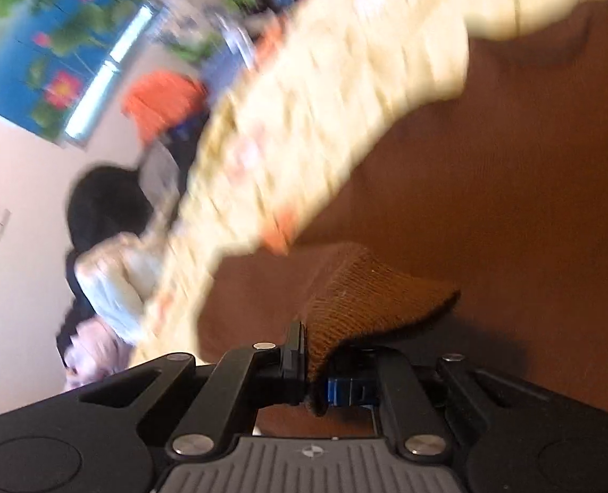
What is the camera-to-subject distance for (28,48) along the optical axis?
70.24 inches

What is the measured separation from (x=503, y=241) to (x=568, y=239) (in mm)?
34

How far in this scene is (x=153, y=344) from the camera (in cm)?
56.0

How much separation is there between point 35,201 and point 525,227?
2425 mm

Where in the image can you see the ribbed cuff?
(369, 300)

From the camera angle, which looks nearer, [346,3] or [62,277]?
[346,3]

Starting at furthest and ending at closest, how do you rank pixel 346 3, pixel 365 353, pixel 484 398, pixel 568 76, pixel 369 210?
1. pixel 346 3
2. pixel 369 210
3. pixel 568 76
4. pixel 365 353
5. pixel 484 398

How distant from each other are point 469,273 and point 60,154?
2412 mm

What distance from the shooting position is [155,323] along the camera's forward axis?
0.586 m

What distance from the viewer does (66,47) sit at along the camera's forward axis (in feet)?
6.274

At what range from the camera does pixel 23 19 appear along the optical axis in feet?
5.683

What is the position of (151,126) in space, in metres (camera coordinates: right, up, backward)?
(-0.610, 0.474, -1.444)

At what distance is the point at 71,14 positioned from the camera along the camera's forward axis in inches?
74.80

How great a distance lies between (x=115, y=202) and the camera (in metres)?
0.933

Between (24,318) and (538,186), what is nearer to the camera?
(538,186)

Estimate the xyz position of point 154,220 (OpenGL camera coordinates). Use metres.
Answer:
(-0.306, 0.052, -0.769)

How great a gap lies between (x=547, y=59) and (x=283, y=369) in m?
0.206

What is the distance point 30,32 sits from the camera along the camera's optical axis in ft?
5.808
